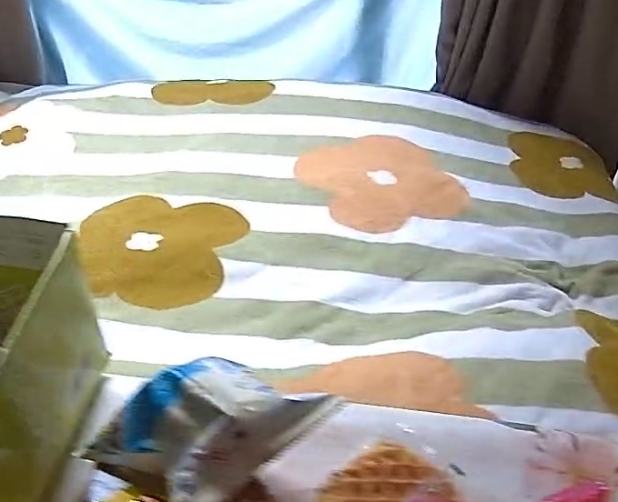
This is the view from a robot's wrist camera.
Question: please estimate depth for pixel (360,319)
Answer: 27.8 inches

Question: depth check: pixel (428,54) vs pixel (15,186), which is farther
Answer: pixel (428,54)

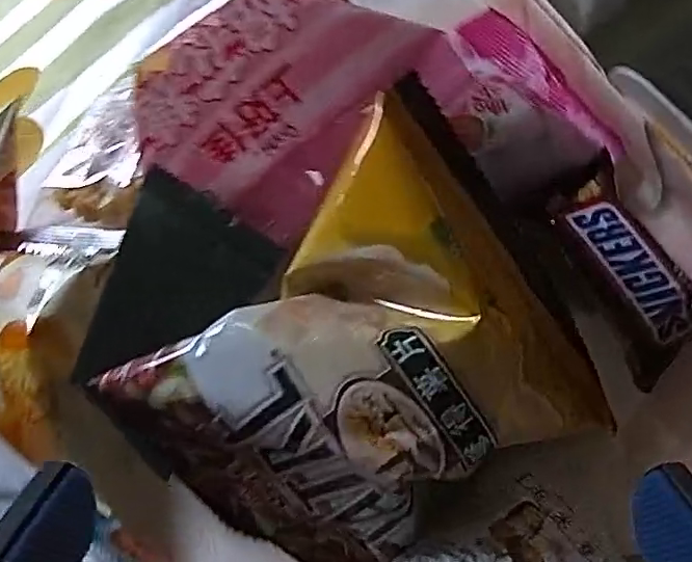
Question: please estimate depth for pixel (387,407)
Answer: 5.5 inches

Question: depth check: pixel (22,391) vs pixel (222,358), which is farther
Answer: pixel (22,391)

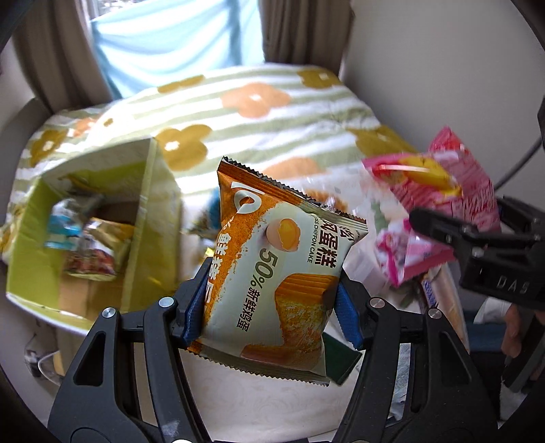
Question: please estimate depth for pixel (103,180)
Answer: 11.0 inches

Question: depth check: pixel (345,131) vs pixel (138,168), which is farther
Answer: pixel (345,131)

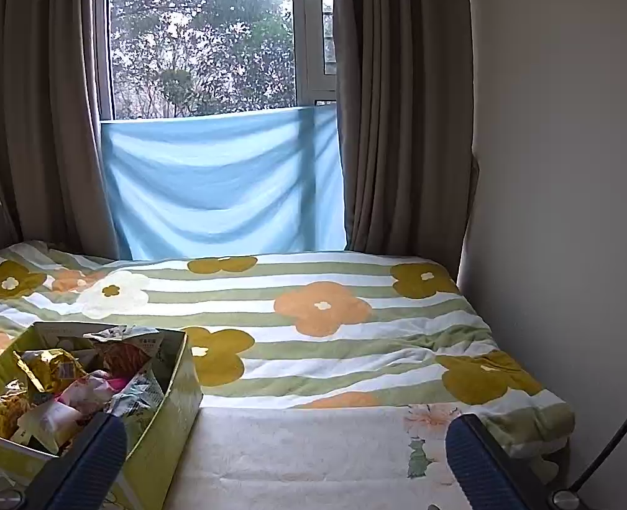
Question: please estimate depth for pixel (444,74)
Answer: 51.2 inches

Question: depth check: pixel (326,267) vs pixel (411,248), which is farther
Answer: pixel (411,248)

